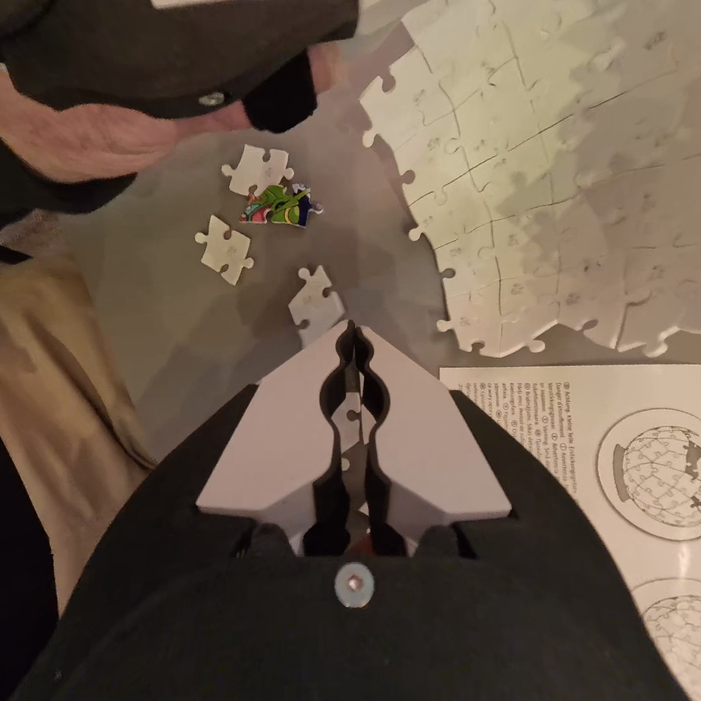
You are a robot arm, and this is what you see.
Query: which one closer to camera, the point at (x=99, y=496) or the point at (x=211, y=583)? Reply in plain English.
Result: The point at (x=211, y=583).
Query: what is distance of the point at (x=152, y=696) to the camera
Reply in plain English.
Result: The depth is 39 millimetres.
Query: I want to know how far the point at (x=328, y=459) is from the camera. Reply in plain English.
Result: It's 74 millimetres away.
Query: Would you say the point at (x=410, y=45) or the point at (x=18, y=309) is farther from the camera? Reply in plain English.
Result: I'd go with the point at (x=18, y=309).
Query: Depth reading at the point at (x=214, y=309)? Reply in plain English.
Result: It's roughly 185 millimetres from the lens.
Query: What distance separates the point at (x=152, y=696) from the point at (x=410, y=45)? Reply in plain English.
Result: They're about 249 millimetres apart.
